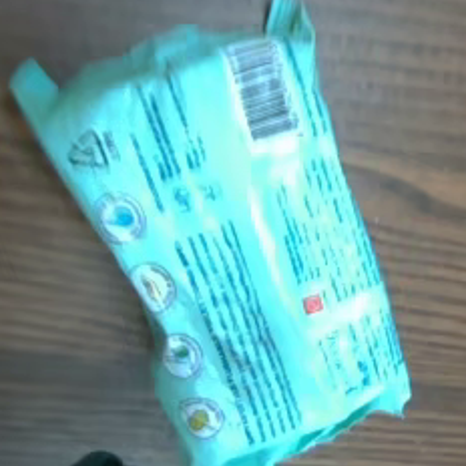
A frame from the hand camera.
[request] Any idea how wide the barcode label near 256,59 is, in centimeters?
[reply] 1.3 cm
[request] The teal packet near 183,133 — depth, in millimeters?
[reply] 165 mm
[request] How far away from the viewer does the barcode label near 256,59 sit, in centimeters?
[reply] 17.0 cm
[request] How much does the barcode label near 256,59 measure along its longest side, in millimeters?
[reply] 25 mm
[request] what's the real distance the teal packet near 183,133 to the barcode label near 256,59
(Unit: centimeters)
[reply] 2.7 cm
